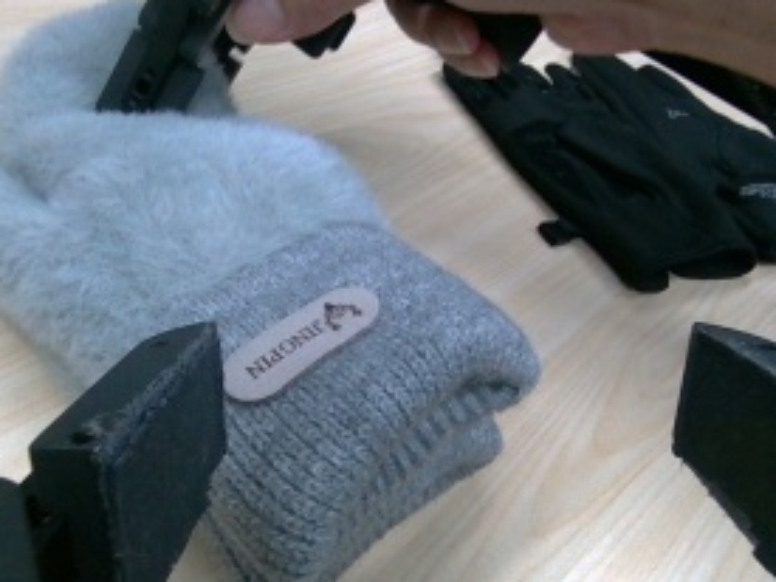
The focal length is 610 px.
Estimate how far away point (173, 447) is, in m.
0.079
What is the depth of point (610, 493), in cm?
20.3
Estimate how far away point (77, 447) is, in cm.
6.3
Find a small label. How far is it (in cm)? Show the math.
Pixel: (294, 346)
Edge pixels: (285, 319), (315, 364)
Span in the image = √((315 − 285)² + (364 − 319)²) = 54 px
Real span ≈ 1.2 cm
Distance = focal length × real span / span in the image = 610 × 1.2 / 54 = 13.6 cm
